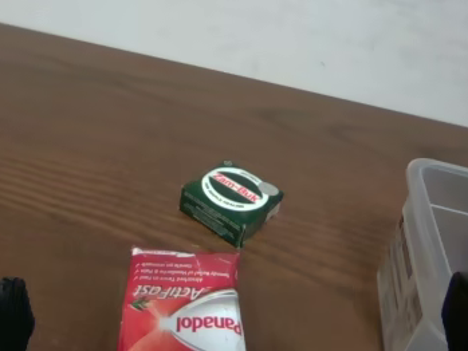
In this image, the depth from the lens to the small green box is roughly 34.4 centimeters.
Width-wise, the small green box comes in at 6.1 centimeters.
